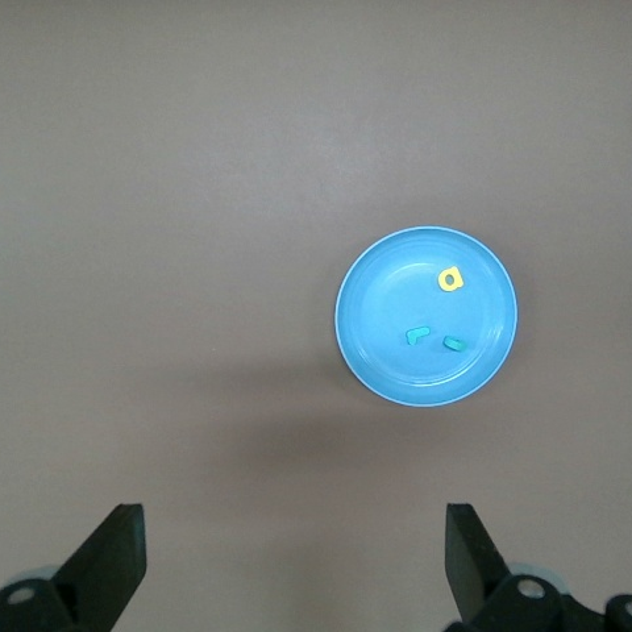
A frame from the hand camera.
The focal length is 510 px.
**In the gripper frame, what is the left/right and up/down move toward the blue plate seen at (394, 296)?
a) left by 8.1 cm, up by 5.4 cm
b) left by 8.1 cm, down by 5.4 cm
c) right by 8.1 cm, up by 5.4 cm
d) right by 8.1 cm, down by 5.4 cm**
c

**Forward gap along the approach axis between gripper tips and the blue plate?
a) 40.6 cm
b) 71.4 cm
c) 125.4 cm
d) 220.1 cm**
a

